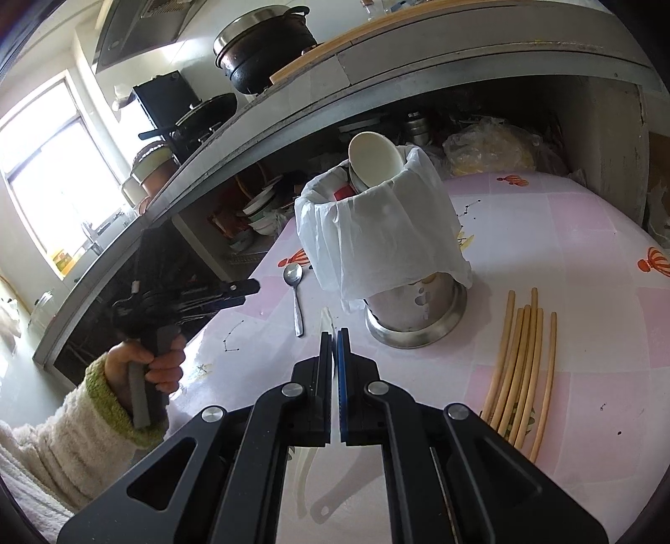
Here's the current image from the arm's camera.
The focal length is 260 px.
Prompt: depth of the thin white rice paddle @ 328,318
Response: About 0.330m.

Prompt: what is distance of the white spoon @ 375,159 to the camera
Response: 0.207m or so.

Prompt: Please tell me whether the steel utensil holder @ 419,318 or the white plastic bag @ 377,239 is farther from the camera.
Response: The steel utensil holder, it's more distant.

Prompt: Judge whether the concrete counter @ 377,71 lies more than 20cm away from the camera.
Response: yes

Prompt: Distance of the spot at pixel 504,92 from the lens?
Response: About 0.504m from the camera.

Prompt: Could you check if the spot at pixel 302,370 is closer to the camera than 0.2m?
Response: yes

